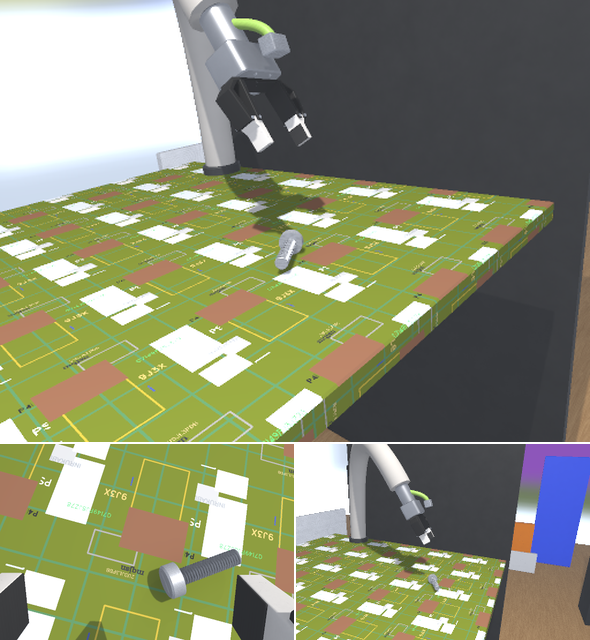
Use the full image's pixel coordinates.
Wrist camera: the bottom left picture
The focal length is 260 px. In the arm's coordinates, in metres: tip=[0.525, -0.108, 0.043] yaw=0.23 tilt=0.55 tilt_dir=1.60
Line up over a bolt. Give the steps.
Bolt: pixel (195, 572)
Going straight down, the gripper lands at: (115, 606)
Offset right in the picture ≈ 0.068 m
Offset up in the picture ≈ 0.029 m
Picture right, in the arm's axes = (cos(yaw), sin(yaw)) = (cos(0.23), sin(0.23)) = (0.974, 0.228)
Picture up, in the arm's axes = (-sin(yaw), cos(yaw)) = (-0.228, 0.974)
Move = offset right * picture right + offset up * picture up = 0.068 * (0.974, 0.228) + 0.029 * (-0.228, 0.974) = (0.060, 0.044) m
New position = tip + move = (0.525, -0.108) + (0.060, 0.044) = (0.585, -0.064) m
Distance to move = sqrt(0.060^2 + 0.044^2) = 0.074 m
Lined up before moving (within 0.02 m)? 0.074 >= 0.02, so no
